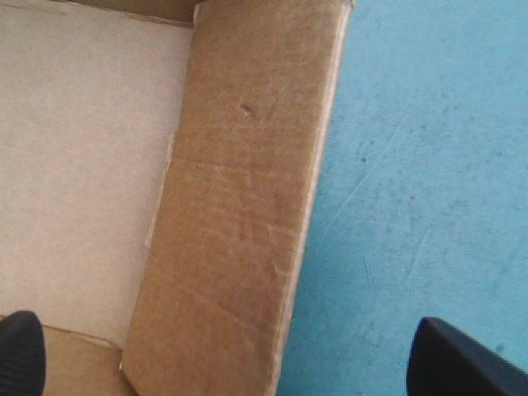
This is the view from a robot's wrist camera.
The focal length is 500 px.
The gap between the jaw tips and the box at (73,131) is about 18.9 centimeters.
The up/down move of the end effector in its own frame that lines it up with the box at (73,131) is 2.1 centimeters up.
